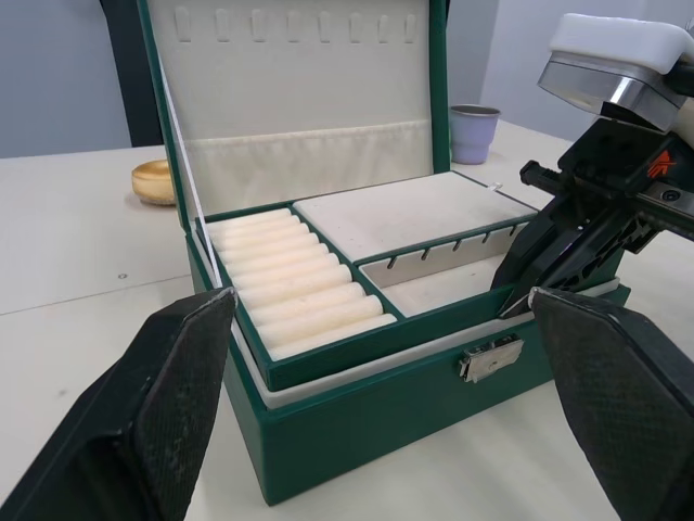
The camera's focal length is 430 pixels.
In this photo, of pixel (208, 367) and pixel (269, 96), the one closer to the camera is pixel (208, 367).
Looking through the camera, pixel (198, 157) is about 11.6 inches away.
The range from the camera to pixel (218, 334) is 3.5 inches.
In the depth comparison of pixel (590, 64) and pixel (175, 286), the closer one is pixel (590, 64).
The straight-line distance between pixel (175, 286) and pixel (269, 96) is 6.3 inches.
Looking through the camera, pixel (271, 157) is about 12.4 inches away.
